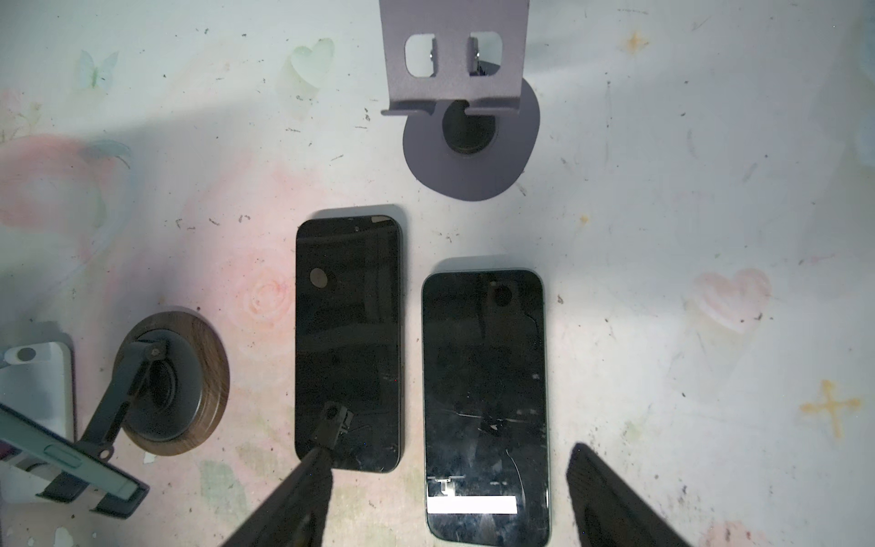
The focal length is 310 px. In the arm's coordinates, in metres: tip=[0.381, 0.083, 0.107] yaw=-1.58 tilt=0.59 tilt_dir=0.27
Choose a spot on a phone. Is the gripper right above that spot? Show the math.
Phone: pixel (484, 367)
Where the gripper would land: (470, 390)
Error right in the picture ≈ 0.009 m
Error up in the picture ≈ 0.013 m
Picture right, in the arm's axes = (cos(yaw), sin(yaw)) = (cos(-1.58), sin(-1.58)) = (-0.009, -1.000)
Picture up, in the arm's axes = (-sin(yaw), cos(yaw)) = (1.000, -0.009)
Move = error right × picture right + error up × picture up = 0.009 × (-0.009, -1.000) + 0.013 × (1.000, -0.009) = (0.013, -0.009) m
New position = tip + move = (0.381, 0.083) + (0.013, -0.009) = (0.394, 0.074) m
Distance to move = √(0.013² + (-0.009)²) = 0.016 m
Lined up (within 0.02 m)? 0.016 < 0.02, so yes
